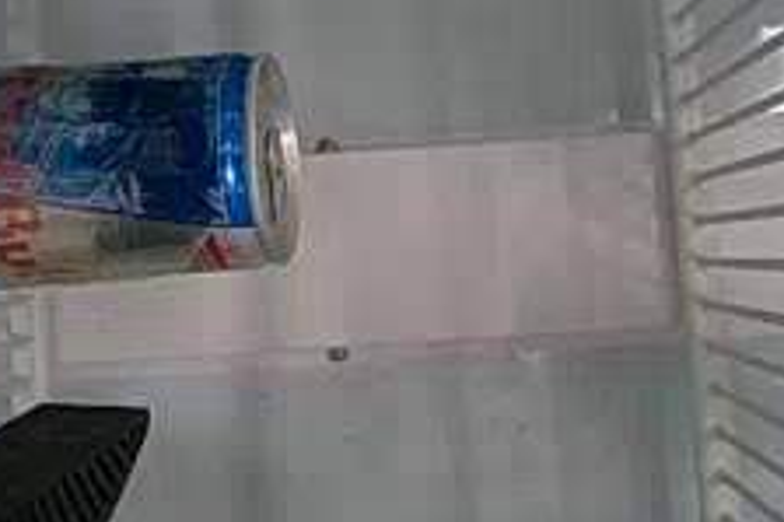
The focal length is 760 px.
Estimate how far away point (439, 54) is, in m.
0.342
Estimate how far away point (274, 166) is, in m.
0.178
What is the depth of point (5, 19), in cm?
32.8
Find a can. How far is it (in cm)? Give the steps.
Pixel: (1, 176)
Endpoints: (36, 69), (49, 282)
Apparent size = √((49 − 36)² + (282 − 69)²) = 213 px
Real size ≈ 4.8 cm
Distance from the camera = focal length × real size / apparent size = 760 × 4.8 / 213 = 17.1 cm
